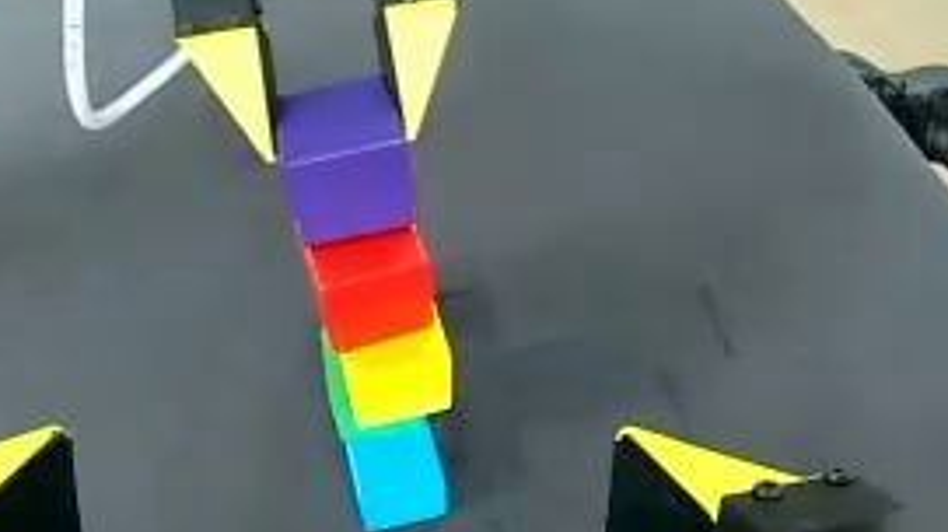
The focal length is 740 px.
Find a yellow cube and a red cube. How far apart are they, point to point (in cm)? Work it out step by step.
Yellow cube: pixel (397, 379), depth ≈ 20.3 cm
Red cube: pixel (372, 278), depth ≈ 18.7 cm
Offset in the image plane ≈ 3.2 cm
Depth offset = 20.3 - 18.7 = 1.6 cm
Total distance = √(offset in the image plane² + depth offset²) = √(3.2² + 1.6²) = 3.6 cm
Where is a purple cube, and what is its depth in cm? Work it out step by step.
Position in the image: (341, 152)
Opposite edges: (331, 90), (360, 234)
Size in pixels = √((360 - 331)² + (234 - 90)²) = 147 px
Real size ≈ 3.8 cm
Distance from the camera = focal length · real size / size in pixels = 740 · 3.8 / 147 = 19.1 cm
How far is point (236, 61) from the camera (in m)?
0.18
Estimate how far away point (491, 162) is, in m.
0.39
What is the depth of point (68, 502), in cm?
9.8
